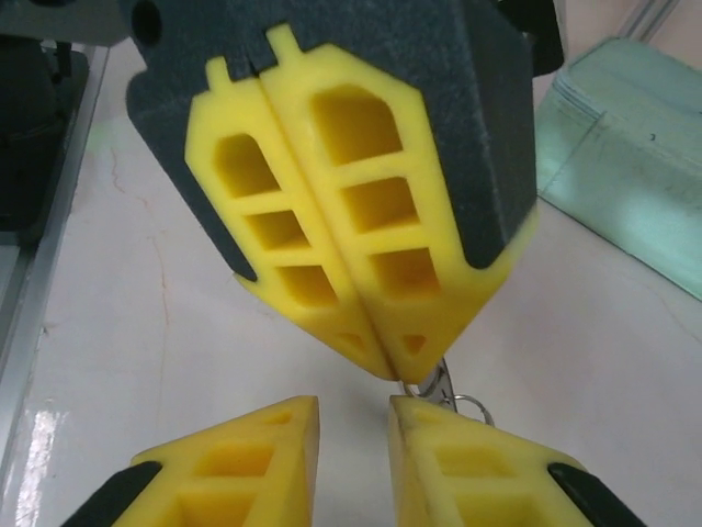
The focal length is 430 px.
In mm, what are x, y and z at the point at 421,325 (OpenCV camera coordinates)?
(12, 10, 69)

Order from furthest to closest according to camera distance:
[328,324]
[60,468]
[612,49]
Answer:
[612,49]
[60,468]
[328,324]

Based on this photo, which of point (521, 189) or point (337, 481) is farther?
point (337, 481)

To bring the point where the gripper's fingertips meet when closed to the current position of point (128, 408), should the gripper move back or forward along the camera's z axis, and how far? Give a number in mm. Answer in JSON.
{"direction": "forward", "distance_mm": 95}

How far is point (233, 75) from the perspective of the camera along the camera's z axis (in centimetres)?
5.1

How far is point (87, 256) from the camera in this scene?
234 mm

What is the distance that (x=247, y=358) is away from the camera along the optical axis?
0.716ft

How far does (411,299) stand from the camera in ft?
0.217

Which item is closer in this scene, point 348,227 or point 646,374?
point 348,227

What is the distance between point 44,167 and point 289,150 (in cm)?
26.8

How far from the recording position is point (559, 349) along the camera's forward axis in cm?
27.2

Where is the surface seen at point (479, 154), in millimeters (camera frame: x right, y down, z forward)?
(15, -12, 48)

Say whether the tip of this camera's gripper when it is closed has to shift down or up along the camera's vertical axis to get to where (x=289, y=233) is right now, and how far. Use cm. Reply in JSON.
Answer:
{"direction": "up", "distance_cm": 3.8}

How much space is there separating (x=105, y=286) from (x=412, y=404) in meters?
0.199

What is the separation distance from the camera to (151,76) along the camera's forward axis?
5.6cm

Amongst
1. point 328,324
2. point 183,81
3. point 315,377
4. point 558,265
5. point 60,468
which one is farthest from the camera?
point 558,265

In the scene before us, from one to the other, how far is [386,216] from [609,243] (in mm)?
371

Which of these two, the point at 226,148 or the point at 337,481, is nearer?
the point at 226,148

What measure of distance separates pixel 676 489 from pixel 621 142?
234 mm

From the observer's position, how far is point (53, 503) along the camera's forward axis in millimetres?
162

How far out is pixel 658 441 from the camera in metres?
0.246

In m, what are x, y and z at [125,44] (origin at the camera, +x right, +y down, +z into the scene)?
(-0.199, -0.195, 0.380)

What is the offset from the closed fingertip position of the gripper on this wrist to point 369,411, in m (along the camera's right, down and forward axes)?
(0.009, 0.040, 0.121)

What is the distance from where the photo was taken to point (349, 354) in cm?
8.0

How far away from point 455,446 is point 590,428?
21.5 centimetres

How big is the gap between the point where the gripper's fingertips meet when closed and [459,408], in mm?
153

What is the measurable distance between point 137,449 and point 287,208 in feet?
0.548
